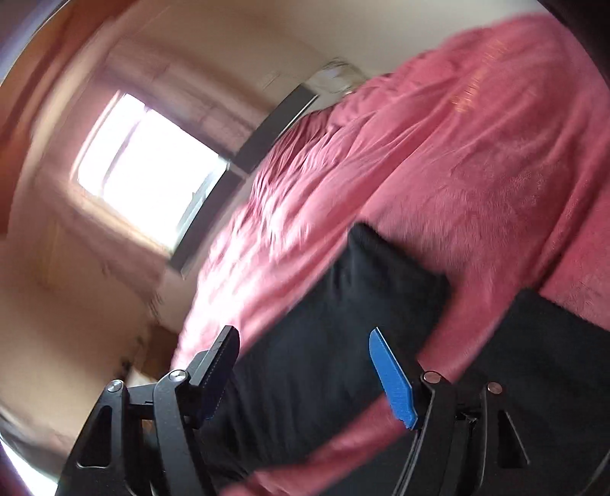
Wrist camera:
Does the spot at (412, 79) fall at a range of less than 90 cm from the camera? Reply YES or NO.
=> YES.
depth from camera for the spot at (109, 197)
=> 161.0 cm.
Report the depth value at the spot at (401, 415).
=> 6.7 cm.
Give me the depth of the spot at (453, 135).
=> 19.2 cm.
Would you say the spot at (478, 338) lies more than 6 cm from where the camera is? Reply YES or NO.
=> YES.
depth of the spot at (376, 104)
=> 57.2 cm.
